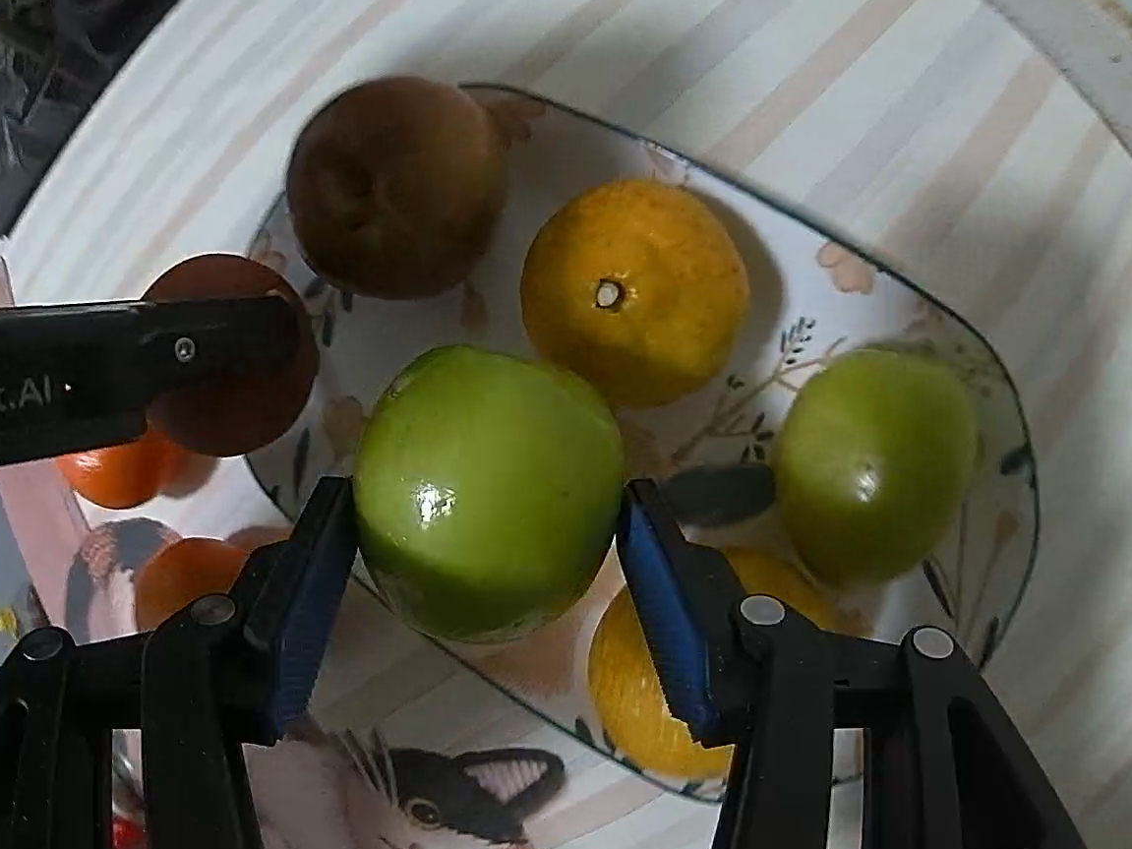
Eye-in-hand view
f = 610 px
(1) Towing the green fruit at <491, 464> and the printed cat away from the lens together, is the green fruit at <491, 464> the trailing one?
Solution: yes
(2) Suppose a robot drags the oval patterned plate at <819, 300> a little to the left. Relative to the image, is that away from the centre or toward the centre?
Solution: toward the centre
